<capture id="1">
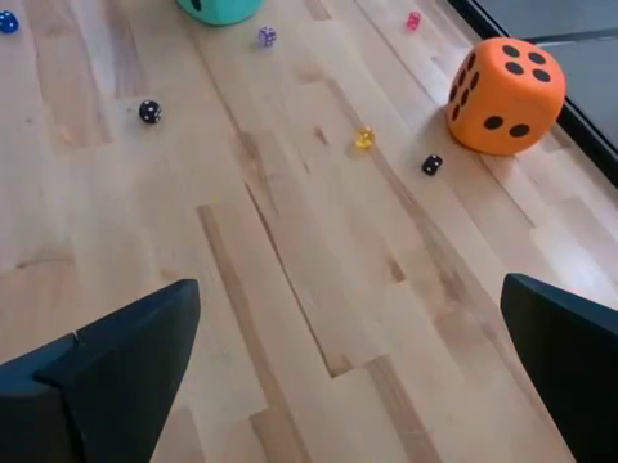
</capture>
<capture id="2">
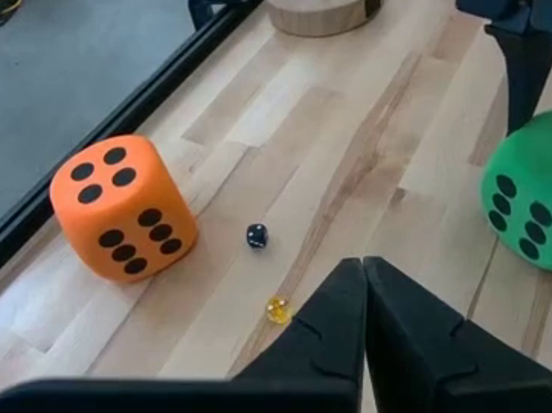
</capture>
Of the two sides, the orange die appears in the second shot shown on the left.
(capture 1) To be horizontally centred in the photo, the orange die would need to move left.
